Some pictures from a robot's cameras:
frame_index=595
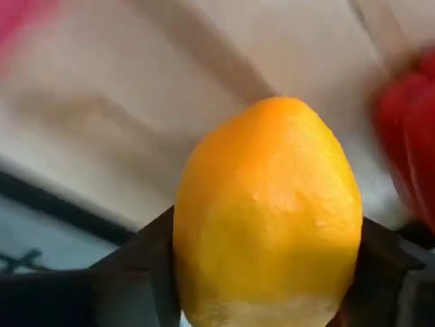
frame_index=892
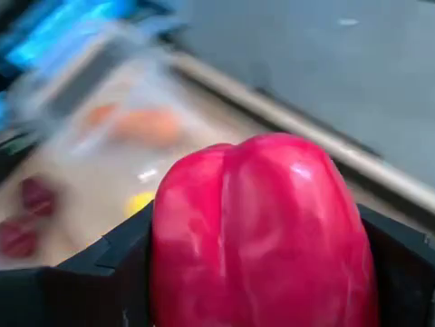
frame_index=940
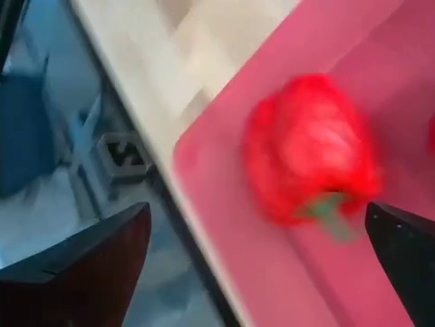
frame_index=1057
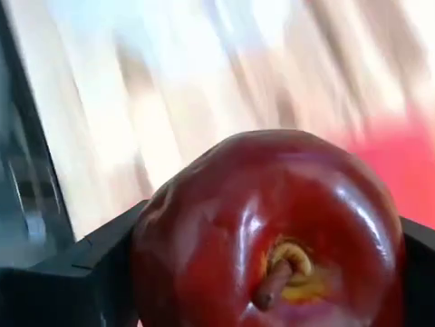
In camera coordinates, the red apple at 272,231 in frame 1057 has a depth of 0.063 metres.
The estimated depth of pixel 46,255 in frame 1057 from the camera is 0.318 metres.
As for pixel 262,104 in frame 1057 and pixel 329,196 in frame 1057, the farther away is pixel 262,104 in frame 1057.
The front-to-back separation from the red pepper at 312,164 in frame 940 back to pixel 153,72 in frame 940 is 0.179 metres.
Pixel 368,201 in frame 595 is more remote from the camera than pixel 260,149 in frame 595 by 0.075 metres.
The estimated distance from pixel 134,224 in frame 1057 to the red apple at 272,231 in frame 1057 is 0.041 metres.
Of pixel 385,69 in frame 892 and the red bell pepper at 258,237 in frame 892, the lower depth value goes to the red bell pepper at 258,237 in frame 892.
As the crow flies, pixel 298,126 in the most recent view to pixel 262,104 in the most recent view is 0.044 metres.
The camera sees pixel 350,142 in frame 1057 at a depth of 0.283 metres.
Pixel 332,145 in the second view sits 0.380 metres from the camera.
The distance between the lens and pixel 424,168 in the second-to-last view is 0.164 metres.
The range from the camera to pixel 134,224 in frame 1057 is 0.084 metres.
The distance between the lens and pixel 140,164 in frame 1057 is 0.315 metres.
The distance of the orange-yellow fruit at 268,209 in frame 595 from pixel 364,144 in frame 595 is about 0.077 metres.
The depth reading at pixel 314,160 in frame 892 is 0.076 metres.
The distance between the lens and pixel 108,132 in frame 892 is 0.612 metres.
